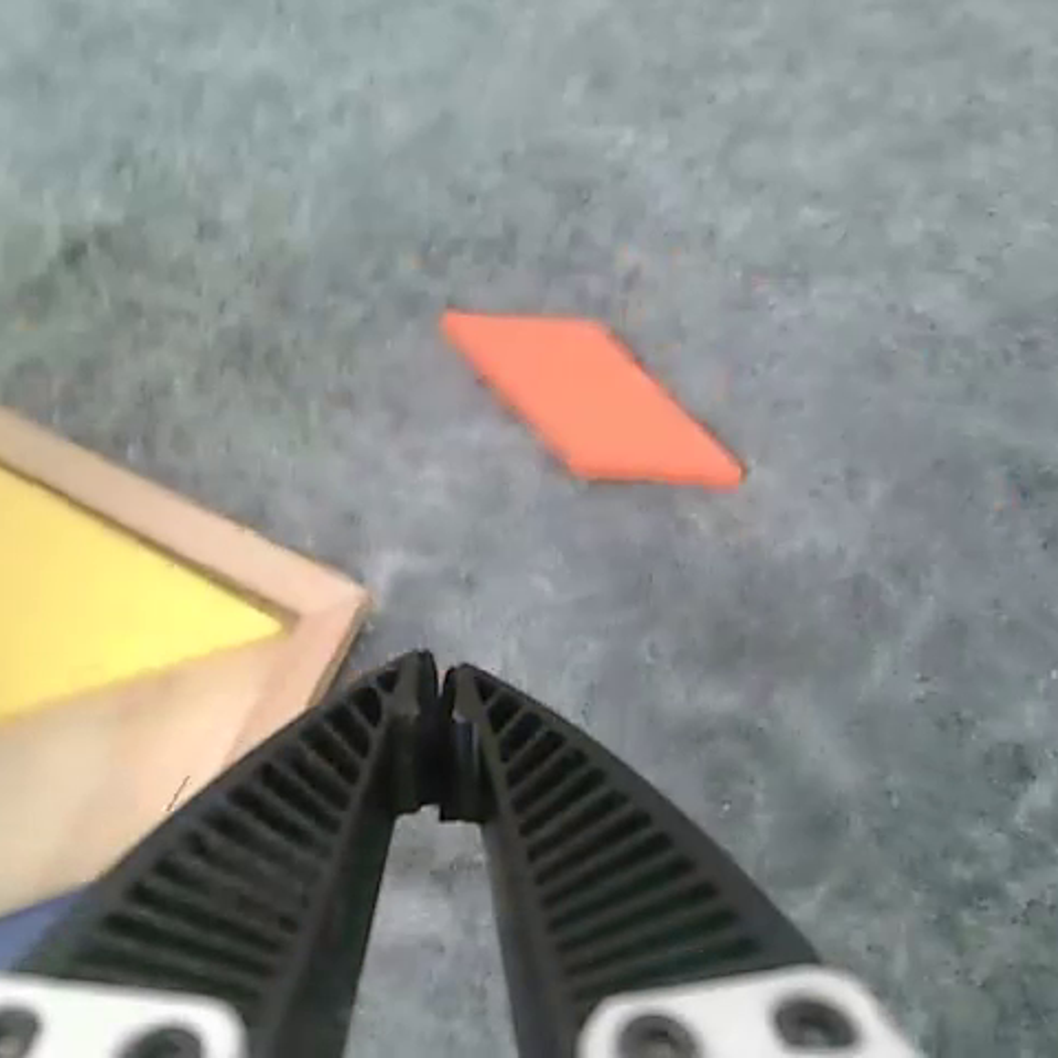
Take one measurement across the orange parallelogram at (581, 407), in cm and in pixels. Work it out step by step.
Physical size ≈ 3.0 cm
Edge pixels: (546, 444), (634, 355)
Size in the image = sqrt((634 - 546)^2 + (444 - 355)^2) = 125 px
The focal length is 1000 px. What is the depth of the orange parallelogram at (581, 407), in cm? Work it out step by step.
Depth = focal length * physical size / size in the image = 1000 * 3.0 / 125 = 24.0 cm
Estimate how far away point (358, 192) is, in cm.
24.7
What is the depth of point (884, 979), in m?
0.189
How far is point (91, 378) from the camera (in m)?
0.232
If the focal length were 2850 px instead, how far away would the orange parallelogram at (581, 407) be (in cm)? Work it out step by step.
Depth = focal length * physical size / size in the image = 2850 * 3.0 / 125 = 68.4 cm
